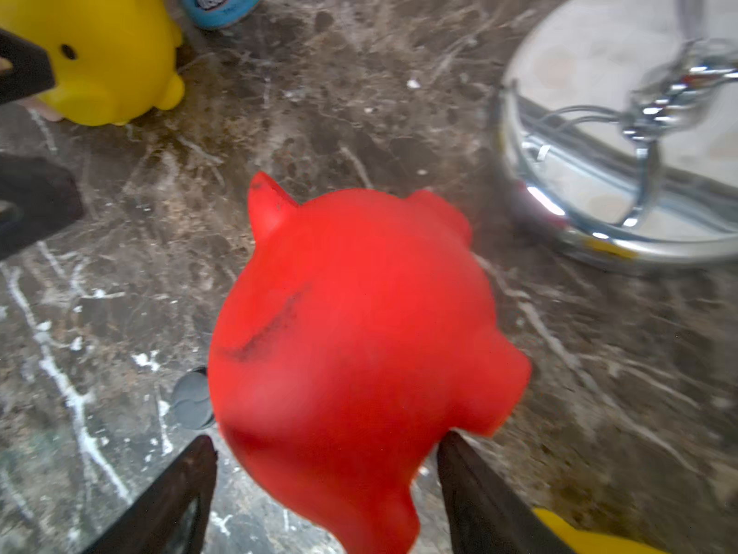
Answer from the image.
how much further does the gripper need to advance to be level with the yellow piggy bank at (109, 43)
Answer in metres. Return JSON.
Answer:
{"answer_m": 0.159}
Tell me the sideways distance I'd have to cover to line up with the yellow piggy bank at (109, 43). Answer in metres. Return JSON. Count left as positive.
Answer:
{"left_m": 0.131}
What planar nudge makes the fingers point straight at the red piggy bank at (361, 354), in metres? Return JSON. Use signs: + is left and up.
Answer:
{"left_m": -0.009, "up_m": 0.033}
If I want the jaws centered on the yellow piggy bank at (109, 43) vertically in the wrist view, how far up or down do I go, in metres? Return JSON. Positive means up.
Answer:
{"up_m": 0.121}
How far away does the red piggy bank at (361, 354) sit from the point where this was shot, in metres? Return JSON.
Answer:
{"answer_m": 0.083}
